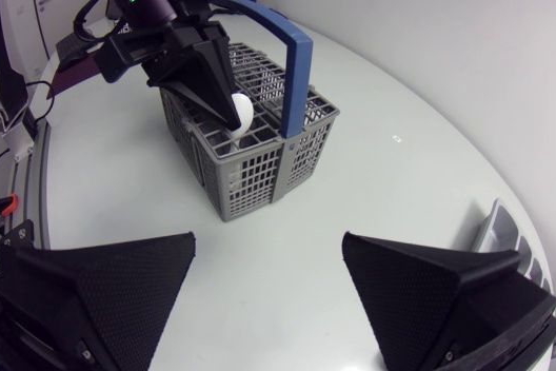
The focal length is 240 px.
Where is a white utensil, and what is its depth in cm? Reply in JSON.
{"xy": [240, 110], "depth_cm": 19.3}
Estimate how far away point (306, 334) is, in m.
0.21
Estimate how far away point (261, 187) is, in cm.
26.3
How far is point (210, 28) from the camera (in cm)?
19.4
